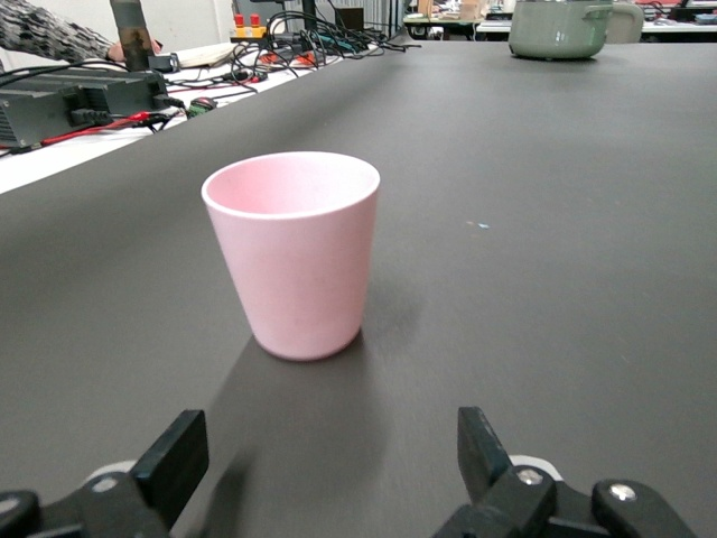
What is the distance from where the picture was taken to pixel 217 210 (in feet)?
0.545

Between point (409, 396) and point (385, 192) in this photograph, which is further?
point (385, 192)

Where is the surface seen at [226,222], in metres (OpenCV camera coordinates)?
(-0.052, -0.020, 0.167)

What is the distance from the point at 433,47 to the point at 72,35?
1.076 metres

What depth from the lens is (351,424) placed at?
0.177 meters

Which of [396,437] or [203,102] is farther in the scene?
[203,102]

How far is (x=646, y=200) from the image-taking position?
1.195 ft

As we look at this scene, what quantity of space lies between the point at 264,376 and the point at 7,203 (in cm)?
34.0

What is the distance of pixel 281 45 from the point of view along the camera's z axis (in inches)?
49.91

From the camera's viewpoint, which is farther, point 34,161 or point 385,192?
point 34,161

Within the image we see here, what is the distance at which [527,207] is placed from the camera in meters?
0.353

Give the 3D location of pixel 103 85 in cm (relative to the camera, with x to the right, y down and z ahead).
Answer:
(-35.6, -25.9, 59.3)

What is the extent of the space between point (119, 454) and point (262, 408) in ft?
0.184

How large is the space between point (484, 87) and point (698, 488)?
2.608 feet

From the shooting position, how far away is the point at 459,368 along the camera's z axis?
20.3 centimetres

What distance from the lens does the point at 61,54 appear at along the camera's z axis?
47.22 inches

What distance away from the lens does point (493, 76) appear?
36.53 inches
